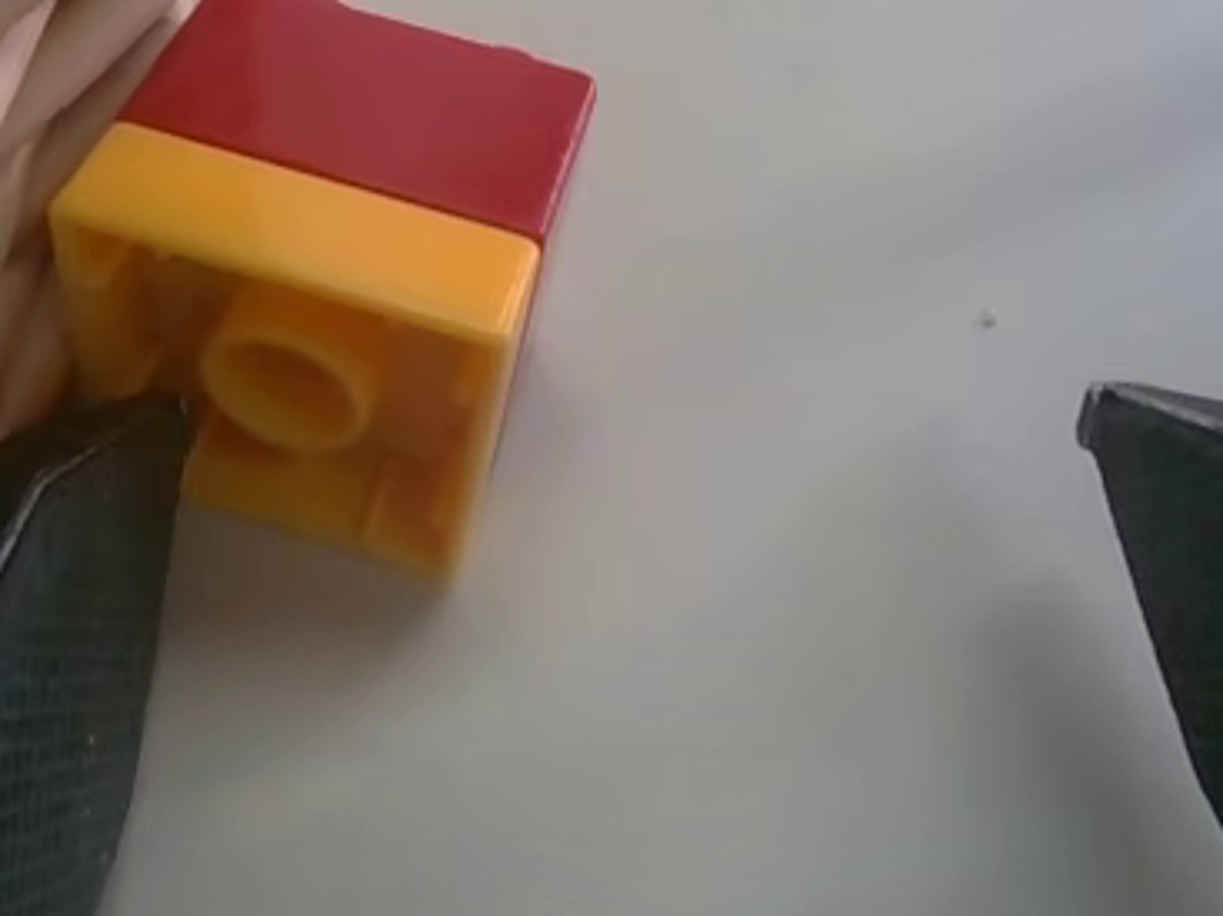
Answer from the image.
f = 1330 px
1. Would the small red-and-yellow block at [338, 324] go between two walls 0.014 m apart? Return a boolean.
false
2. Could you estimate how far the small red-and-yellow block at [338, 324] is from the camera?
9.0 cm from the camera.
